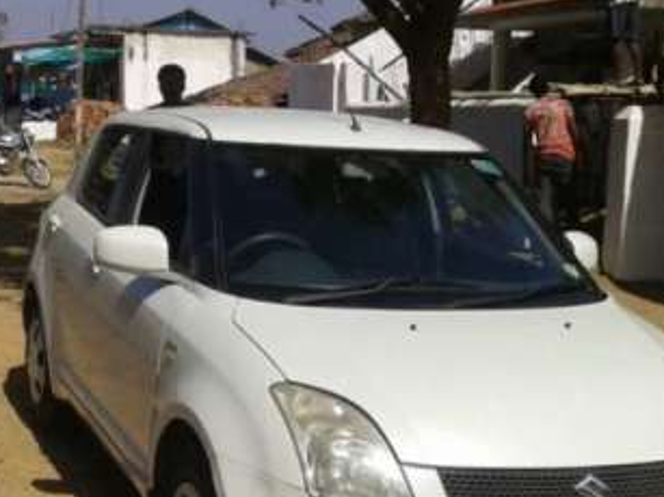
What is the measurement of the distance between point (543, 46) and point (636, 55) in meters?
5.17

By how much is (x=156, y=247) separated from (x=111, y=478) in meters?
1.68

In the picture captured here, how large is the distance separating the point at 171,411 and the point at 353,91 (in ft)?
89.3

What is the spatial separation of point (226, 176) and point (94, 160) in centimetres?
162

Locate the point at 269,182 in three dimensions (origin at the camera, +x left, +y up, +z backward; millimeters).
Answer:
(226, 236, -5010)

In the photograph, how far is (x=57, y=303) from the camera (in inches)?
243

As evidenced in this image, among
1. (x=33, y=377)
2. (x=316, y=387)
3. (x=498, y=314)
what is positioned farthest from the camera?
(x=33, y=377)

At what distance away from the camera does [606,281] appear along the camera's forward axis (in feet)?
39.1

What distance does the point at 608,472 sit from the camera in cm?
376

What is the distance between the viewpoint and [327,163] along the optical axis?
5168 millimetres

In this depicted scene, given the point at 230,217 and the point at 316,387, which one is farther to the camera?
the point at 230,217

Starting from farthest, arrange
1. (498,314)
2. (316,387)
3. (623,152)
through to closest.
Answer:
(623,152) → (498,314) → (316,387)

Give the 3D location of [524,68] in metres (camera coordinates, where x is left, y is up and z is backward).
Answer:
(-3.31, 3.10, -24.38)

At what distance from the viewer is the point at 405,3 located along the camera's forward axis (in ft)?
36.4

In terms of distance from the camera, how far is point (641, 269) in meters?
12.0

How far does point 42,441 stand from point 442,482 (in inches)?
130

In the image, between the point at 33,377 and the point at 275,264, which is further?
the point at 33,377

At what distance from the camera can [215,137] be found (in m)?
5.16

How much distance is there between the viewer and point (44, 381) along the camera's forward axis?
6.50 meters

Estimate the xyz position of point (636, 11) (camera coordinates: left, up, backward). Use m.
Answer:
(-4.17, 3.23, -19.47)

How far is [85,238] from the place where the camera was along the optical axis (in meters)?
5.87

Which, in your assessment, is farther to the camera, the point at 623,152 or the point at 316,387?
the point at 623,152

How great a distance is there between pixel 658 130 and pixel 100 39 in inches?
1653
